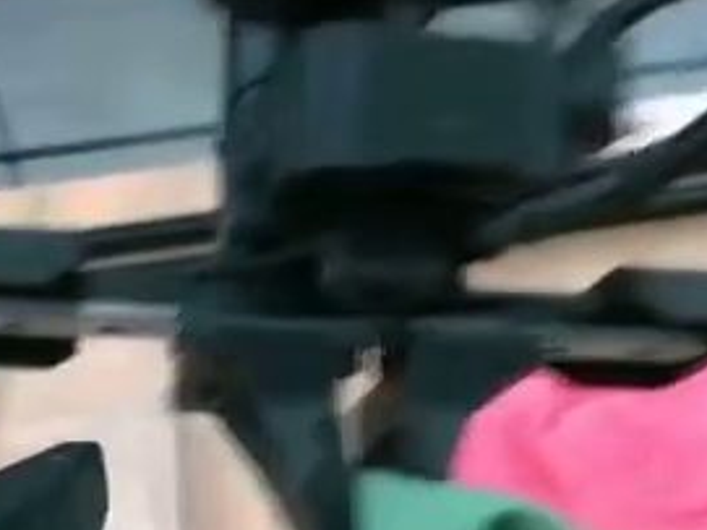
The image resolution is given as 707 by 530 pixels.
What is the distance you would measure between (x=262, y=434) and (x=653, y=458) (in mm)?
264

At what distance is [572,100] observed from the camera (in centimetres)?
16.5

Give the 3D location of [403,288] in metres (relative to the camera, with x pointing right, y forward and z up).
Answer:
(0.011, 0.192, -0.006)

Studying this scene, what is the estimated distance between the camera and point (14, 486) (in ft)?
0.276

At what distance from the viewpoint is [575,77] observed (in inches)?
6.55

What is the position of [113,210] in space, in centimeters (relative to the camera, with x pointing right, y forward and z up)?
(-18.3, 63.9, 4.1)

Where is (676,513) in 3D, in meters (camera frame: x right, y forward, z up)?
(0.140, 0.366, -0.108)

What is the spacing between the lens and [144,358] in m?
0.509

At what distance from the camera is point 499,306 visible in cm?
21.0

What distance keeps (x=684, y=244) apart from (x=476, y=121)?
43.8 centimetres

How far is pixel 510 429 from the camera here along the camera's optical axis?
1.380ft

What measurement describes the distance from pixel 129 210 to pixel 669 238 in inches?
15.03

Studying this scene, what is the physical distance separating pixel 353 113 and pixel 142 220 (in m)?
0.484

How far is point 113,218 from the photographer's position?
63.2 centimetres

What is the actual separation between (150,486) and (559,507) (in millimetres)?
206

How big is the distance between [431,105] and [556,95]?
0.077 feet

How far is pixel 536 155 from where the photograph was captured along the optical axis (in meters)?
0.161

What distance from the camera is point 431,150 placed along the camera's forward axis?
15.8 centimetres
